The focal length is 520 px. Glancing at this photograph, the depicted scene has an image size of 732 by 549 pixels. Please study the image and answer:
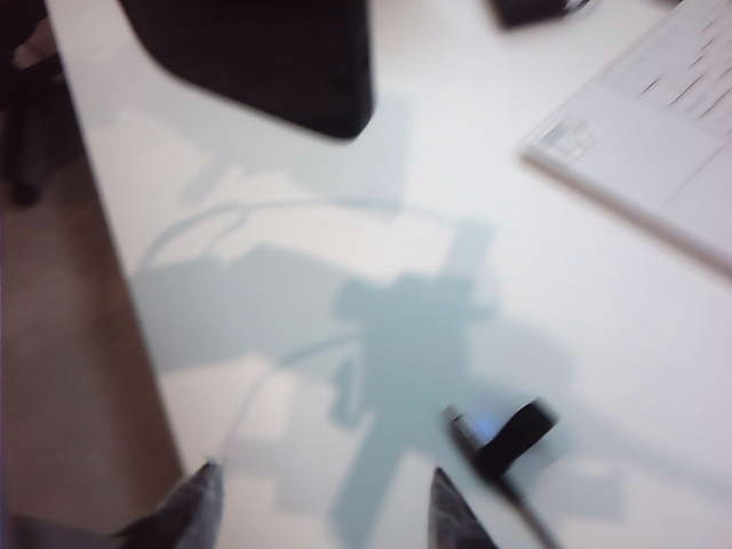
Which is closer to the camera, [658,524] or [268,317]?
[658,524]

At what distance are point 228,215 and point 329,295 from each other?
0.359ft

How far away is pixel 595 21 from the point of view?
424mm

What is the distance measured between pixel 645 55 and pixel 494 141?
0.432 feet

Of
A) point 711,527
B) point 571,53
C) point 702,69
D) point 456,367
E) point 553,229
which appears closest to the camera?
point 711,527

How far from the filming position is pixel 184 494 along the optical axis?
0.084 m

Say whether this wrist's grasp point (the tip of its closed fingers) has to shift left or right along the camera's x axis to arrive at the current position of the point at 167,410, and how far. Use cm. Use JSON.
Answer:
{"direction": "left", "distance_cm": 11.1}

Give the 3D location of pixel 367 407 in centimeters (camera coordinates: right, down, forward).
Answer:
(-0.3, 7.3, 28.1)

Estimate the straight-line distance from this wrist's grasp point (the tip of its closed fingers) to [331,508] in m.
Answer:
0.181

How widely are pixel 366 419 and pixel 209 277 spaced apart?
0.149 metres

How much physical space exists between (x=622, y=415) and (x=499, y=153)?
19.0 centimetres

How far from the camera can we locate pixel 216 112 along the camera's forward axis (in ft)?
1.450

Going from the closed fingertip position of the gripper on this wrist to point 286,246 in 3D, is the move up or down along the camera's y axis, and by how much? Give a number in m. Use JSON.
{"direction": "up", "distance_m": 0.055}

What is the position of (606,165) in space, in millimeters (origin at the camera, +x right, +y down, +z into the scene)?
(149, -68, 332)

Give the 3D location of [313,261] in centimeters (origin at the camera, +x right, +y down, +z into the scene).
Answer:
(-3.9, -0.8, 34.1)

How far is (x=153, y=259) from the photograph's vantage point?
0.368m

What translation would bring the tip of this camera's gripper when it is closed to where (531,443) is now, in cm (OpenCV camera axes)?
(8.4, 4.4, 15.1)

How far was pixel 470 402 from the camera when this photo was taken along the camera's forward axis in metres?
0.271

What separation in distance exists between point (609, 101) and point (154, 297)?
0.339m

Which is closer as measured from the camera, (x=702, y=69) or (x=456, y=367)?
(x=456, y=367)

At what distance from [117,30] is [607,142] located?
0.495 metres

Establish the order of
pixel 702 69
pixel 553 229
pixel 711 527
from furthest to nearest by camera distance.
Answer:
1. pixel 702 69
2. pixel 553 229
3. pixel 711 527

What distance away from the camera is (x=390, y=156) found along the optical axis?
1.248ft

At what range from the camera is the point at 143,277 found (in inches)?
14.20

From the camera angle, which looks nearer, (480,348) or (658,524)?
(658,524)

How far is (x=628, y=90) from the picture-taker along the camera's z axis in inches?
14.37

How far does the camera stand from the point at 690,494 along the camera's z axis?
229mm
